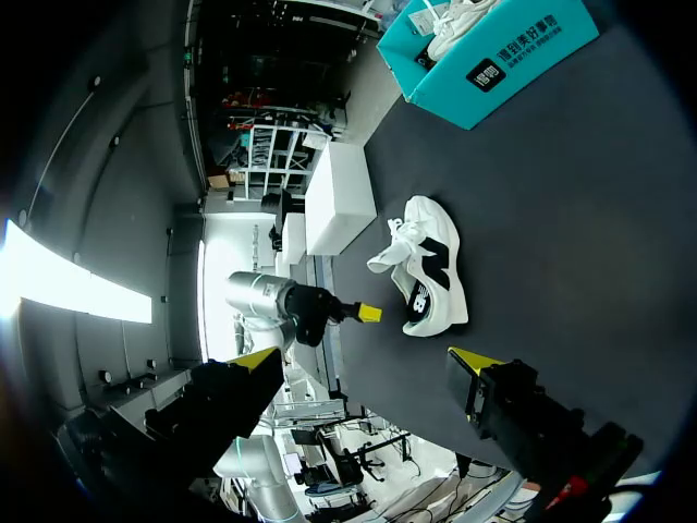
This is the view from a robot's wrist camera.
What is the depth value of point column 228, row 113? 227 centimeters
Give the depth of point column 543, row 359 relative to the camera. 25 centimeters
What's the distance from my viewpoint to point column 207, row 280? 404 centimeters
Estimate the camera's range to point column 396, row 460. 190 centimeters
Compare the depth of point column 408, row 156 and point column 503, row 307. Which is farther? point column 408, row 156
